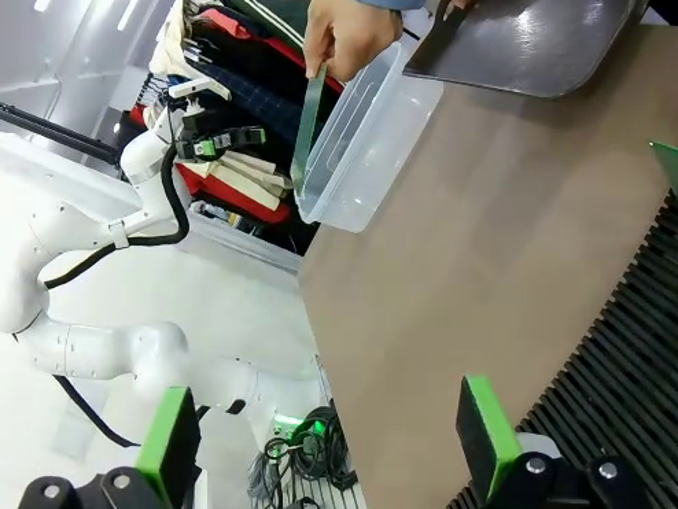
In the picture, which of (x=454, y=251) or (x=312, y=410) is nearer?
(x=454, y=251)

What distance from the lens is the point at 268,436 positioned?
99.4 centimetres

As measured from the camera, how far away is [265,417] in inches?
38.77

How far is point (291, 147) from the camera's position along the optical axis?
1.965 m

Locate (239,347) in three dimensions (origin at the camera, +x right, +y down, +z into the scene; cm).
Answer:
(-42.3, 39.9, 206.7)

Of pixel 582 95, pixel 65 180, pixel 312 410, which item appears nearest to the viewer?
pixel 582 95

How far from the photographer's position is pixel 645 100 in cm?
37.1

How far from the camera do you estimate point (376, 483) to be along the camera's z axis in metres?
0.517

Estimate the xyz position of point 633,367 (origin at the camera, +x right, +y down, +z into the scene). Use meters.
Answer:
(0.197, 0.075, 0.286)

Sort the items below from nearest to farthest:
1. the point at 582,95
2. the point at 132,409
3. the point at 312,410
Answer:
the point at 582,95, the point at 312,410, the point at 132,409

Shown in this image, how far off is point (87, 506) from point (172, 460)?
2.6 cm

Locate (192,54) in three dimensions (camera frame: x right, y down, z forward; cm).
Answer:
(-56.3, -78.0, 176.7)

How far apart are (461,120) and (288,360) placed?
1.653m

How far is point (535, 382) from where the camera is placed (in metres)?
0.380

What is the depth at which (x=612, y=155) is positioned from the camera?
393 mm

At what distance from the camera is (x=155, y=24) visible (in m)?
5.271

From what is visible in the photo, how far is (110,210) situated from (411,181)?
1.536m

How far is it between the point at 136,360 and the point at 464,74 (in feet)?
2.559

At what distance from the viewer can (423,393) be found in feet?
1.694

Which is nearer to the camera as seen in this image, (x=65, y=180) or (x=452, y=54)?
(x=452, y=54)

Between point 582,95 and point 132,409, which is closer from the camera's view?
point 582,95

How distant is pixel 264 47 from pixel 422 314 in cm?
150.0

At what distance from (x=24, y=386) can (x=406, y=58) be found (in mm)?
2286
